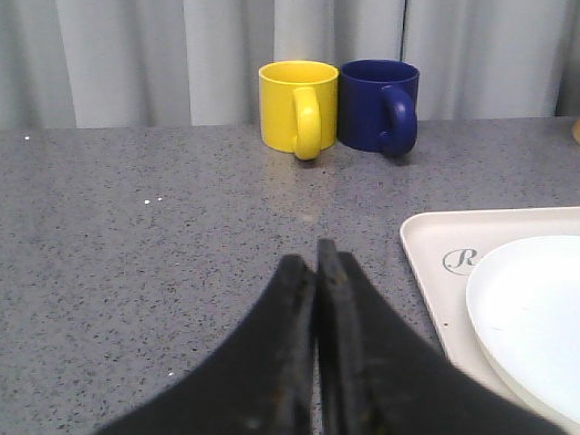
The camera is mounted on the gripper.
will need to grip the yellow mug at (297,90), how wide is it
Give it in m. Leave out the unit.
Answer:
0.084
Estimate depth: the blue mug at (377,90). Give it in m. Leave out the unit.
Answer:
0.568
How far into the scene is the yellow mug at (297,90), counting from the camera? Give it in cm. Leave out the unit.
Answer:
56.5
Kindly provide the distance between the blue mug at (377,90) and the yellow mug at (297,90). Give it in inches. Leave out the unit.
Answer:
3.3
